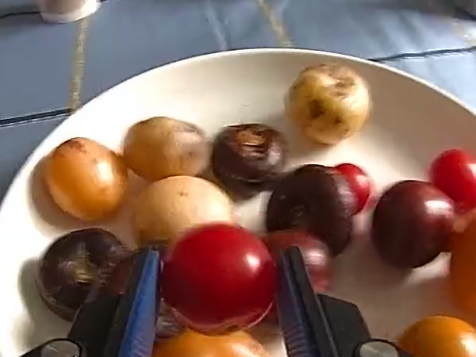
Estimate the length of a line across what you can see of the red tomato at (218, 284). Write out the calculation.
Physical span ≈ 2.7 cm
Opposite edges: (218, 223), (218, 333)
Span in pixels = 333 − 223 = 110 px
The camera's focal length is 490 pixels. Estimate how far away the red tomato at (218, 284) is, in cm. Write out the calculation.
Distance from the camera = focal length × physical span ÷ span in pixels = 490 × 2.7 ÷ 110 = 12.0 cm
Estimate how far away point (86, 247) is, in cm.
19.0
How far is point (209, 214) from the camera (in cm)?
20.0
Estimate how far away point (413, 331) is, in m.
0.150
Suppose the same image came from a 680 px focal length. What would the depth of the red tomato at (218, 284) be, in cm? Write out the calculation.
Distance from the camera = focal length × physical span ÷ span in pixels = 680 × 2.7 ÷ 110 = 16.7 cm
